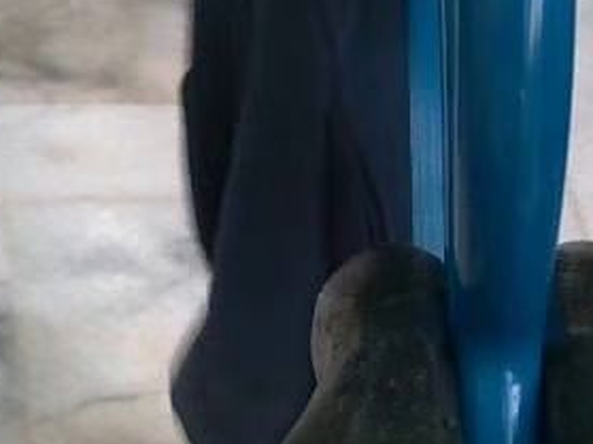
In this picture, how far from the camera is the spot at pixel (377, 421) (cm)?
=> around 6.4 cm
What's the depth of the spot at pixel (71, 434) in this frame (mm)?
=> around 796 mm
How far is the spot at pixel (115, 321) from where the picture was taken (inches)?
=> around 33.4 in
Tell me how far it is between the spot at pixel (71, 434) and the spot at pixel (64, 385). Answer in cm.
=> around 4.7 cm
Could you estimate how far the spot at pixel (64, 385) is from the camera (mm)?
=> around 817 mm
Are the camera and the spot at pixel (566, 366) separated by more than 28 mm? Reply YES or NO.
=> YES
